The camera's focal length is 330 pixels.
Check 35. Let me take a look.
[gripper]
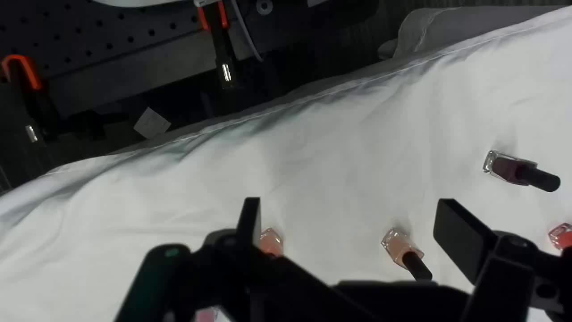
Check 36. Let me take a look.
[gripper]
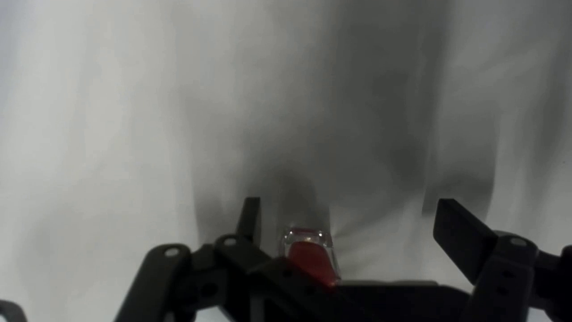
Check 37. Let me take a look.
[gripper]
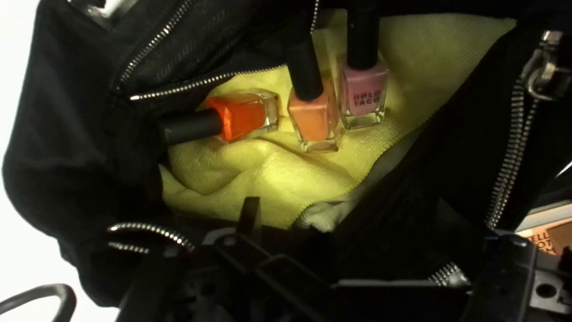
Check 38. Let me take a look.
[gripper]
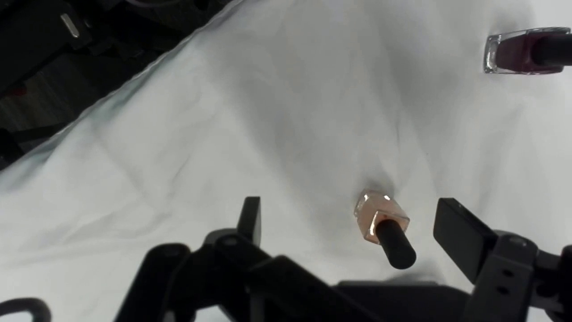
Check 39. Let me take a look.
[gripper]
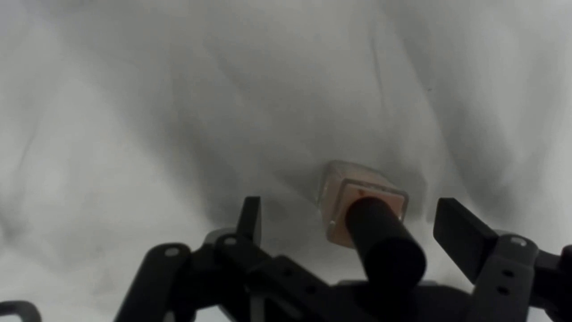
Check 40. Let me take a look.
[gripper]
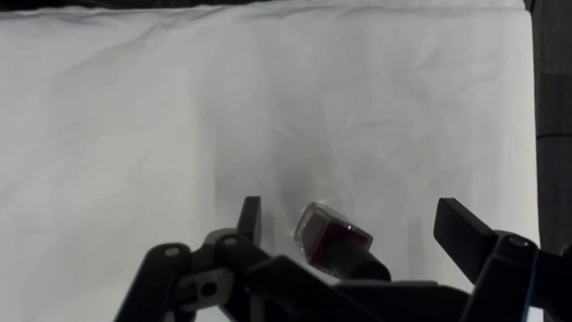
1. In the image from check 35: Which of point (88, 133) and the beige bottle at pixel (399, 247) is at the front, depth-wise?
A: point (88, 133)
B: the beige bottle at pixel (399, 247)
B
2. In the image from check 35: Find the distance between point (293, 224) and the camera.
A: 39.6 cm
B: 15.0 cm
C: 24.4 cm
A
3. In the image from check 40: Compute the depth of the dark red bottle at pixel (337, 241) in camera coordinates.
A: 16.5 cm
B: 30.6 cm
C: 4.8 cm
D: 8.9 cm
A
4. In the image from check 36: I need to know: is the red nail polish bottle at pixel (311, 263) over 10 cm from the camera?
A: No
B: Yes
B
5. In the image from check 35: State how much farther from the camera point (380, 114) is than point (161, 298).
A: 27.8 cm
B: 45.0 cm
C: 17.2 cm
A
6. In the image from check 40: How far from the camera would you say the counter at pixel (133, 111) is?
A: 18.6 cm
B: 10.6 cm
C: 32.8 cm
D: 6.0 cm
A
